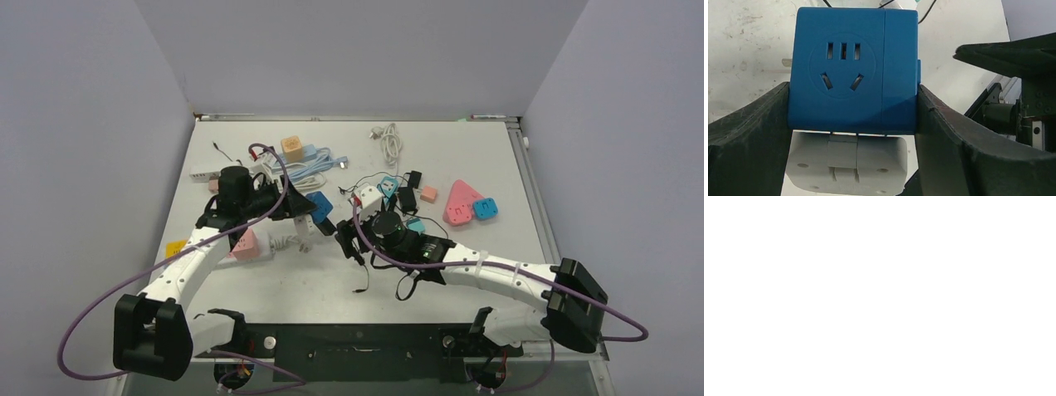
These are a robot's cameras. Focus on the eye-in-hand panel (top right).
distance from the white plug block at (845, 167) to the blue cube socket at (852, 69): 5cm
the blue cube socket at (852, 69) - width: 6cm
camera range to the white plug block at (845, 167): 13cm
